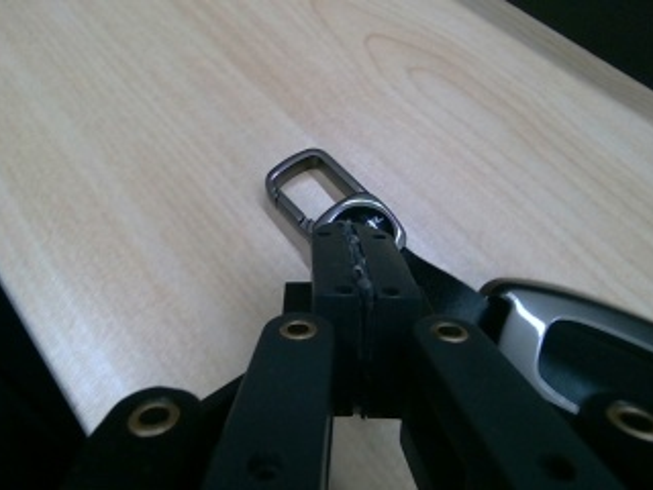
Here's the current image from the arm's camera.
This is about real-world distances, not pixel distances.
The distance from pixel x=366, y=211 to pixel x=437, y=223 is thirty-one millimetres.
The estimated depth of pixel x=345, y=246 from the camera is ninety-three millimetres.
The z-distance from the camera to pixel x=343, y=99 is one hundred forty-two millimetres.
